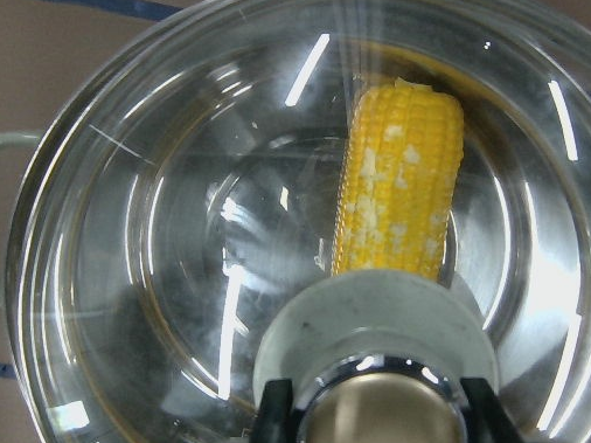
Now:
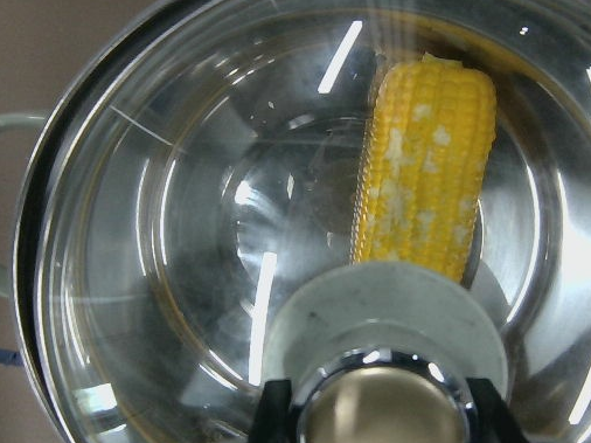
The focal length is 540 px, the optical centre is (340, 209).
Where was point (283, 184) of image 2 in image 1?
[266, 200]
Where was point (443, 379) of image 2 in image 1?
moved
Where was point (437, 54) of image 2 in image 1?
[409, 79]
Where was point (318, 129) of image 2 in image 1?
[299, 148]
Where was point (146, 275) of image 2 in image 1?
[135, 289]
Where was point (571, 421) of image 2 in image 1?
[540, 426]
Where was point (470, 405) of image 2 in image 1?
moved
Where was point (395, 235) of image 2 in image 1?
[370, 247]
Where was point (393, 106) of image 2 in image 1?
[367, 127]
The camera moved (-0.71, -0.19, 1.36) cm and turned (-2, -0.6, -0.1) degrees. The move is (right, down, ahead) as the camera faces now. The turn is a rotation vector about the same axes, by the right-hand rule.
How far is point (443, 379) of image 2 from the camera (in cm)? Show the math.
In image 1: it moved, so can't triangulate
Depth by eye ≈ 12.6 cm
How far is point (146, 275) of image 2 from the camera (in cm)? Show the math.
In image 1: (135, 289)
Lens distortion: small
Without the rotation = (135, 289) rotated by (2, 0.6, 0.1) degrees = (142, 269)
Disparity in y = 269 − 275 = -6 px, too small to triangulate
Depth by eye ≈ 24.6 cm
